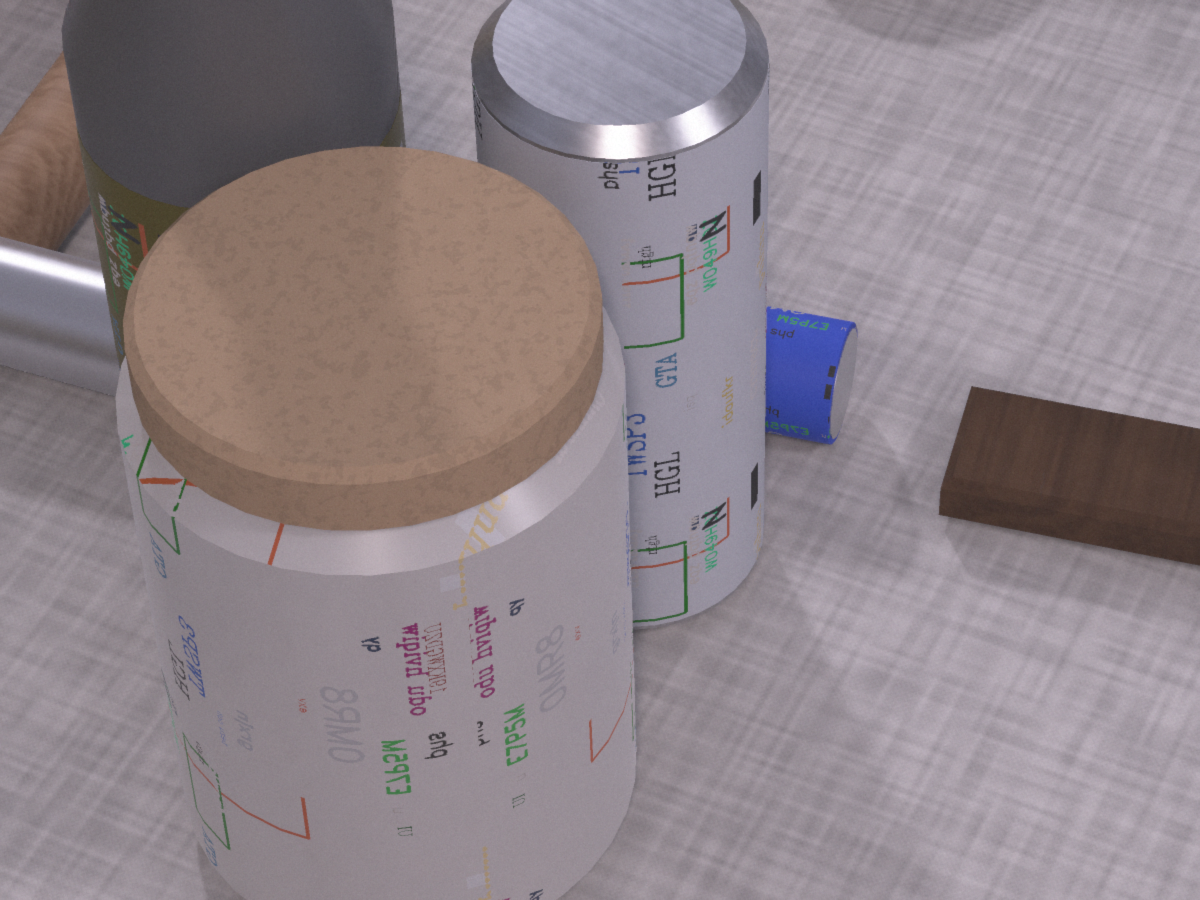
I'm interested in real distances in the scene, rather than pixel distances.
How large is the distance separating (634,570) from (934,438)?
86 mm

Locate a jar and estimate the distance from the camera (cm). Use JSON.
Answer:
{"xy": [385, 529], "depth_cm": 57.4}

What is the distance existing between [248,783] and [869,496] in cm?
16.5

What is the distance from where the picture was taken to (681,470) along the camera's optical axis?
2.207ft

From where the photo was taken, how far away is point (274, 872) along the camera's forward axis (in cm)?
64.4

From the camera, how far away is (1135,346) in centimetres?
76.0

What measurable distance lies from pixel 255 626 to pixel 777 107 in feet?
0.880

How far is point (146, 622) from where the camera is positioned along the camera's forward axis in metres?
0.714

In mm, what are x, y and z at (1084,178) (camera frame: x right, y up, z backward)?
(109, 61, -796)

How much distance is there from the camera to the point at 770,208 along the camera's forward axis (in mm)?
792

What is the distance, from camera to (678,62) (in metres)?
0.623

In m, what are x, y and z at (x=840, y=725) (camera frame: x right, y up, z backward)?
(0.047, -0.054, -0.691)

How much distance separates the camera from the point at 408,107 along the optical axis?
819 millimetres

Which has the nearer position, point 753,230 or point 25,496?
point 753,230

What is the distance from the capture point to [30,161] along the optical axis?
0.772 m

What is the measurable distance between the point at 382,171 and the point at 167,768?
14.2 centimetres

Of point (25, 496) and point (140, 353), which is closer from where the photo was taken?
point (140, 353)

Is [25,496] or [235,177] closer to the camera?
[235,177]
